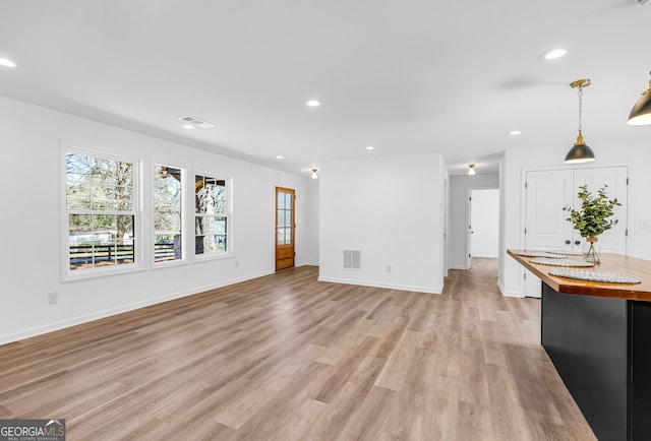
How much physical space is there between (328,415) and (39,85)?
3875mm

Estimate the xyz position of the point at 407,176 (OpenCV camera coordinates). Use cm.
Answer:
(158, -85, 570)

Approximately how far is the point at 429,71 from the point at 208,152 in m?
4.39

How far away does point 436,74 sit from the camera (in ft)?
8.25

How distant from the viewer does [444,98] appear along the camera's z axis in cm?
299

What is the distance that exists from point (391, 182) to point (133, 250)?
4574mm

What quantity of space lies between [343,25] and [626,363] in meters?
2.52

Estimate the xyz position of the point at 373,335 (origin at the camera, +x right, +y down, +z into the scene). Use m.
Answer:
(0.56, 1.34, 3.44)

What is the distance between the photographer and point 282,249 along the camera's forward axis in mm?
7941

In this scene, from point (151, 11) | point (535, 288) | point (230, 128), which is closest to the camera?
point (151, 11)

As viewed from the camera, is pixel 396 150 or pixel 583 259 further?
pixel 396 150

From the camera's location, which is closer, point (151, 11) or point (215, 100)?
point (151, 11)

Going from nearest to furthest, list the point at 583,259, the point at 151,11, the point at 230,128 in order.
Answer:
the point at 151,11, the point at 583,259, the point at 230,128

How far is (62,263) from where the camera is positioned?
357 centimetres

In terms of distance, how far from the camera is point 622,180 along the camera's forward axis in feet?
15.2

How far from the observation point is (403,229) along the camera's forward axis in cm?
574

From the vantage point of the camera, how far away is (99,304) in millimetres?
3943

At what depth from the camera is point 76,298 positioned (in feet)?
12.2

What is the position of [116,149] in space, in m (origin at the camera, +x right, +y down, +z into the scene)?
(-2.91, -0.98, 4.12)

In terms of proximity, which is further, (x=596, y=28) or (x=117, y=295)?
(x=117, y=295)

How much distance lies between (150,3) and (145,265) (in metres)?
3.85

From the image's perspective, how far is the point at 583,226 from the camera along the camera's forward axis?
8.30ft

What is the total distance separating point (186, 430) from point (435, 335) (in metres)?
2.69
